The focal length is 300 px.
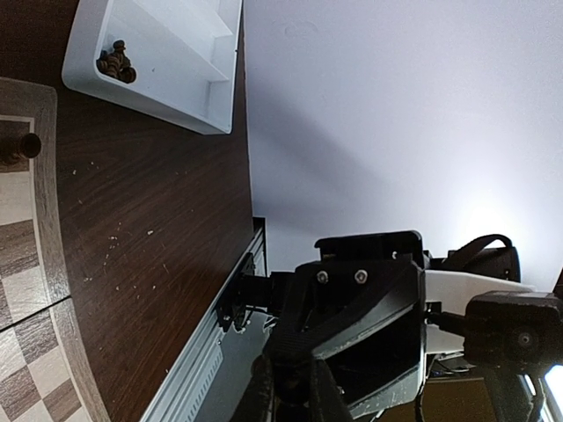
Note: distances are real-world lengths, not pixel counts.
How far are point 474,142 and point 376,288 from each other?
638 mm

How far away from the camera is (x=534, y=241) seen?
0.625 meters

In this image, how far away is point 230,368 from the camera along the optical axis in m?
0.555

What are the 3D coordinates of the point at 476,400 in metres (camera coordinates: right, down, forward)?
(1.671, 1.619, 1.952)

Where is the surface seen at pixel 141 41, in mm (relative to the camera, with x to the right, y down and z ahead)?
(-152, -182, 239)

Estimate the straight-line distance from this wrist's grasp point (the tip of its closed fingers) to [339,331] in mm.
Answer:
22

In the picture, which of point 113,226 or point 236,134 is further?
point 236,134

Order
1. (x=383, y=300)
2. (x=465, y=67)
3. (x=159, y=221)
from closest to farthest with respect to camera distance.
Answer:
(x=383, y=300) < (x=159, y=221) < (x=465, y=67)

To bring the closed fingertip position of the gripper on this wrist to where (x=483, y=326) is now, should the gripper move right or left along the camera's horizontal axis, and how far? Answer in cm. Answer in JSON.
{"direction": "right", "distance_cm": 9.2}

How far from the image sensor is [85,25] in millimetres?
151

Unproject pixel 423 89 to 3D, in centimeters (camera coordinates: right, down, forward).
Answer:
(29.3, -28.6, 56.3)

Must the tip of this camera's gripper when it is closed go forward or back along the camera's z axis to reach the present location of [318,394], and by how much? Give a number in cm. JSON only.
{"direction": "back", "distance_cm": 2.3}

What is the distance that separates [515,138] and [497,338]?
67.3cm

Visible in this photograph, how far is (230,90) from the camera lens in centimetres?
40.4

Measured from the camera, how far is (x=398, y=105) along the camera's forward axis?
58.7 cm

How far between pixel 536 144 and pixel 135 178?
82.3 centimetres

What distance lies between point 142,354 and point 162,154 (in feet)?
0.761

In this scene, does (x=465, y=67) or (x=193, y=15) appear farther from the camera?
(x=465, y=67)

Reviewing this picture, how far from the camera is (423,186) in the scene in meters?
0.640

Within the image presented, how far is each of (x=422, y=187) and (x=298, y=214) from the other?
12.01 inches

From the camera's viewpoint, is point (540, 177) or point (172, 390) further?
point (540, 177)

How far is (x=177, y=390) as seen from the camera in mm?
348

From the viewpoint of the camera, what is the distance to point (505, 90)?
517 mm

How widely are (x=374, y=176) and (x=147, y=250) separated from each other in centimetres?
51.5

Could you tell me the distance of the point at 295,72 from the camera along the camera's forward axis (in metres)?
0.600

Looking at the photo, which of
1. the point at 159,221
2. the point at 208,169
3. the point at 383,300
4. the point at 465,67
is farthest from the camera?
the point at 465,67

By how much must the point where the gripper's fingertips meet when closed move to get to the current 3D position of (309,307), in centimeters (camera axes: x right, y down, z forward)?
(0.8, -1.3, 3.9)
